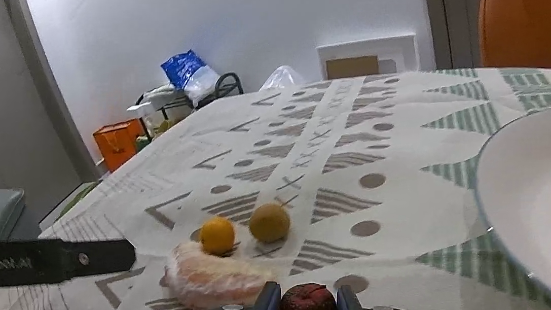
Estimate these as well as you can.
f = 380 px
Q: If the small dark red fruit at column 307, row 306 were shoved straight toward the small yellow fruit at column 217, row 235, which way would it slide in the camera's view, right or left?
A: Left.
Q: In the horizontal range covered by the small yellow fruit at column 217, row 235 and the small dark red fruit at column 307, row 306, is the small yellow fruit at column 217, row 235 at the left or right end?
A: Left.
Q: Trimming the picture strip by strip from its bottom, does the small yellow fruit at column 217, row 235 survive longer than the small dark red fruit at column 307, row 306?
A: Yes.
